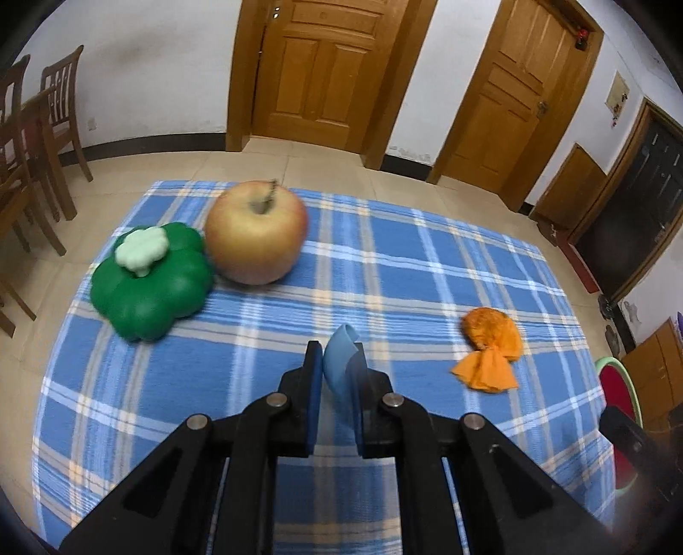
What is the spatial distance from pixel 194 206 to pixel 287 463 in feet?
0.75

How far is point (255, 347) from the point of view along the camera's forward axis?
0.15 m

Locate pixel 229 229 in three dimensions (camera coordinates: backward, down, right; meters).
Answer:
(-0.137, -0.029, -0.061)

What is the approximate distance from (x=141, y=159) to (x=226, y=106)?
677mm

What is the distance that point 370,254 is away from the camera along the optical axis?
22.2cm

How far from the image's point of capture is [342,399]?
0.12 meters

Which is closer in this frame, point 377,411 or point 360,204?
point 377,411

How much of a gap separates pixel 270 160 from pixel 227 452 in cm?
157.8

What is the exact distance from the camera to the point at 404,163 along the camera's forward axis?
5.098 ft

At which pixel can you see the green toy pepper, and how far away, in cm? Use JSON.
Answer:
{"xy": [149, 278], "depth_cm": 13.0}

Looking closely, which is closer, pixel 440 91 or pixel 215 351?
pixel 215 351

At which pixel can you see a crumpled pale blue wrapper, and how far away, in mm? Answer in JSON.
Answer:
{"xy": [339, 363], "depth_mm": 116}

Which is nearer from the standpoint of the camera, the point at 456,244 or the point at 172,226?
the point at 172,226

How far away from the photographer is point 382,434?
0.224 feet

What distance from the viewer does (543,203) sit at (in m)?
1.77

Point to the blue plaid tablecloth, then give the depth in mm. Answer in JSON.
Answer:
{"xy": [405, 265], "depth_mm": 225}

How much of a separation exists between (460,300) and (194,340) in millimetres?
209

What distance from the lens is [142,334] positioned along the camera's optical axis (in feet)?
0.39

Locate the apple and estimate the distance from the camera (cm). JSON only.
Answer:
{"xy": [255, 233], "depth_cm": 14.0}

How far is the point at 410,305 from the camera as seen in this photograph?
7.75 inches

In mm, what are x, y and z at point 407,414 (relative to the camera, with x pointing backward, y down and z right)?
(-71, 40, 21)
